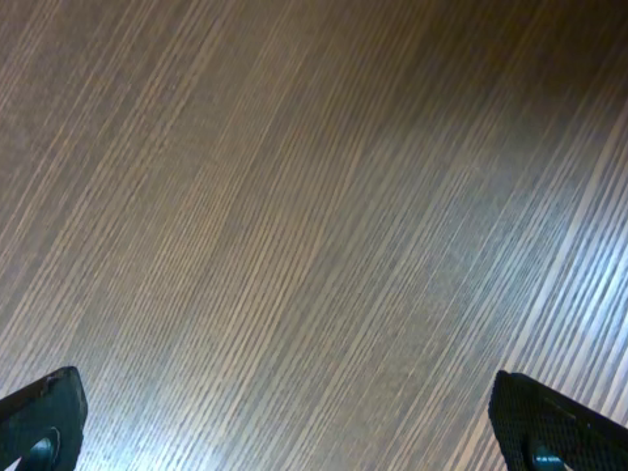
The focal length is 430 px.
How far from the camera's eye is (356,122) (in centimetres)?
24.0

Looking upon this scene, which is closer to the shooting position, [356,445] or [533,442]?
[533,442]

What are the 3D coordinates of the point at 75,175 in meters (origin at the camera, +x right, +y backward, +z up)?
(-0.134, -0.232, 0.033)

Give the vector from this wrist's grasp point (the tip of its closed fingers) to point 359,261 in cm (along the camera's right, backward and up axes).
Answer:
(2.9, -14.2, 2.0)

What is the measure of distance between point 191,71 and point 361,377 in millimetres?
196

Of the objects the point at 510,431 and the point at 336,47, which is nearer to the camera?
the point at 510,431

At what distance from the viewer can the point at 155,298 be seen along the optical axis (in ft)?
0.759

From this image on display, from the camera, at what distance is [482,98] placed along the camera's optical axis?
0.243 metres

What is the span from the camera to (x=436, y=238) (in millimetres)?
239

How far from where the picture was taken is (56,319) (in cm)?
22.9

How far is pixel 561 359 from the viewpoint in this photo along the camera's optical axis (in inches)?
9.38

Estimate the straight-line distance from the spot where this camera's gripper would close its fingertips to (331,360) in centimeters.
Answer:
14.3

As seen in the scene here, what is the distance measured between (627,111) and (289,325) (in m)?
0.227

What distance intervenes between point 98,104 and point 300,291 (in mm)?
155

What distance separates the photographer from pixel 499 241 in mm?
240

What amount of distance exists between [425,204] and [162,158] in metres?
0.149

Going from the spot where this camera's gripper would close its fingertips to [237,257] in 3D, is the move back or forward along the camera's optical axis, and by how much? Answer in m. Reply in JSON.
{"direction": "forward", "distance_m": 0.139}

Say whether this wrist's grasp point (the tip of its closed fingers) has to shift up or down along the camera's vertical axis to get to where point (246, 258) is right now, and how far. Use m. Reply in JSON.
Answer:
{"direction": "up", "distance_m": 0.022}

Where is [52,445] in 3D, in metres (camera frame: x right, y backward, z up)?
(-0.051, -0.080, -0.041)

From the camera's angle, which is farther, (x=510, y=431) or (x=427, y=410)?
(x=427, y=410)

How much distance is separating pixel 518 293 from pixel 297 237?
4.99 inches

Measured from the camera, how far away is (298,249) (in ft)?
0.772

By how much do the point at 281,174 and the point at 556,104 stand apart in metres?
0.162

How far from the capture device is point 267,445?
230 mm

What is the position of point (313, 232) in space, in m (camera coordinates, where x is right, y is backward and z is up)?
(-0.001, -0.236, 0.002)
